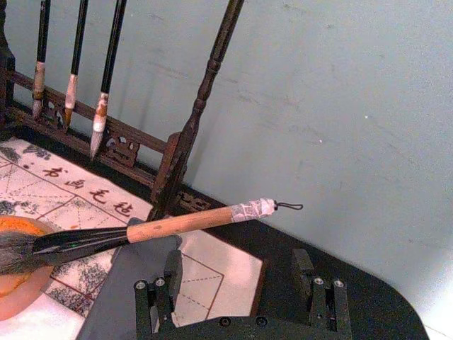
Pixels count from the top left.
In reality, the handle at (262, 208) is 1.3 centimetres wide.
